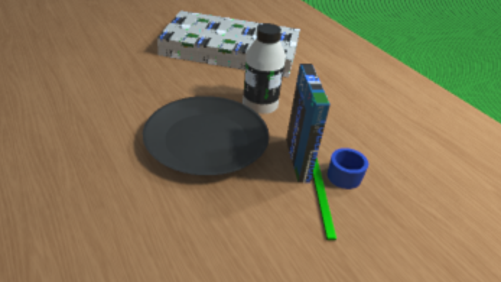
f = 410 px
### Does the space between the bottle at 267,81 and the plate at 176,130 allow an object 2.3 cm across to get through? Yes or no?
No

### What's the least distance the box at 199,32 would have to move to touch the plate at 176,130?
10.7 cm

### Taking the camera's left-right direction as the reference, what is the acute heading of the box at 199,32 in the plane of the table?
12°

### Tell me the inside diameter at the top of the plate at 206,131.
14.6 cm

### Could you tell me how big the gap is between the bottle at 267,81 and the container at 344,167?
12.2 cm

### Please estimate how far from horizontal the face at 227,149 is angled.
0°

